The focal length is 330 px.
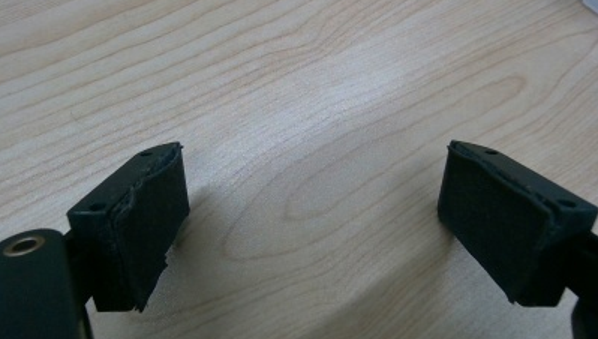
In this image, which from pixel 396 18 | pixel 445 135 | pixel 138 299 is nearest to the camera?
pixel 138 299

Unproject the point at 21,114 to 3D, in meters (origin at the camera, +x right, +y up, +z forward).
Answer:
(-0.098, 0.019, 0.112)

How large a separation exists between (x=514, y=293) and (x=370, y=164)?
54 millimetres

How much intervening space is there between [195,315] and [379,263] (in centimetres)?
5.4

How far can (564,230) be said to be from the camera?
5.7 cm

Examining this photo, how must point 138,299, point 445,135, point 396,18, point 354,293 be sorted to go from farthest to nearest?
point 396,18, point 445,135, point 354,293, point 138,299

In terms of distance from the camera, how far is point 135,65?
0.122 metres

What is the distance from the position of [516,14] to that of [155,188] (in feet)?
0.519

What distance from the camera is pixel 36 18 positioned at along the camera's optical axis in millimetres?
131

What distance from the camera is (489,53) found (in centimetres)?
13.0

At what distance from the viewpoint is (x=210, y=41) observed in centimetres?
12.8

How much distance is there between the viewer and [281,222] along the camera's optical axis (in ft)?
0.324

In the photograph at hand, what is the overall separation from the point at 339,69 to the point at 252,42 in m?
0.036

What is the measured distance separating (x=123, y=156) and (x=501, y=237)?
0.109 meters

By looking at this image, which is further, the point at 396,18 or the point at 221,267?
the point at 396,18

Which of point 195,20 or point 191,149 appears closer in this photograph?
point 191,149

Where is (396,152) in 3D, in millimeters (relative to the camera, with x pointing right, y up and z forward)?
(33, 6, 110)

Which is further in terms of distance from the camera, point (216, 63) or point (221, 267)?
point (216, 63)

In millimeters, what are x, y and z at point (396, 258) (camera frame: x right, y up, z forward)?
(28, -26, 95)

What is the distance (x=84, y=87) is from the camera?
11.7 cm

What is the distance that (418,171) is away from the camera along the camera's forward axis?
0.352ft

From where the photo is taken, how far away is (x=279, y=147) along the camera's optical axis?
109mm
